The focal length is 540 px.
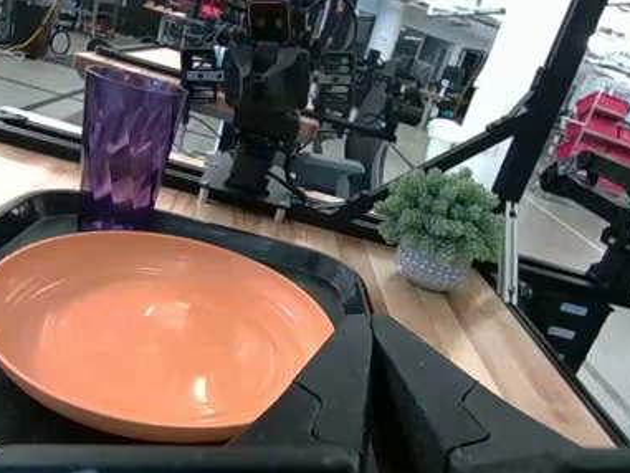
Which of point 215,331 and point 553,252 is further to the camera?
point 553,252

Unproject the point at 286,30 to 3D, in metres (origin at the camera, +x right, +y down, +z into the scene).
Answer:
(-0.030, -0.218, 0.573)

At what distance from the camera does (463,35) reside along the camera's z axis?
4.522 meters

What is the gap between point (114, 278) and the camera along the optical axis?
0.452m

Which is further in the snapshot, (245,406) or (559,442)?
(245,406)

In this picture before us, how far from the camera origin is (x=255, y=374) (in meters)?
0.393

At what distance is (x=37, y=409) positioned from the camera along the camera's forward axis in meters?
0.310

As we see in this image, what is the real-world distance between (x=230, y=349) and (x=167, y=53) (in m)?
1.942

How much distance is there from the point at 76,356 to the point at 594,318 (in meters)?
0.766

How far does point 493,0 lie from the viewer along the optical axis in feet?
14.481

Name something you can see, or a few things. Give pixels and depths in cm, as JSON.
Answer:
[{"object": "plate", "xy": [147, 334], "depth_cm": 40.4}]

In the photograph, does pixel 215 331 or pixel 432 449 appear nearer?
pixel 432 449

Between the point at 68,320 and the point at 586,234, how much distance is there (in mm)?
5165

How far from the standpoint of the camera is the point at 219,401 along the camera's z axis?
356 millimetres

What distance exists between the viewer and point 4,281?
14.74 inches

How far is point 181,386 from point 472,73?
15.413ft

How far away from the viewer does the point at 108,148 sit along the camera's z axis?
488mm

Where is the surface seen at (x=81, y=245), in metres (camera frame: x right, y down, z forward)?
(-0.192, 0.008, 0.444)
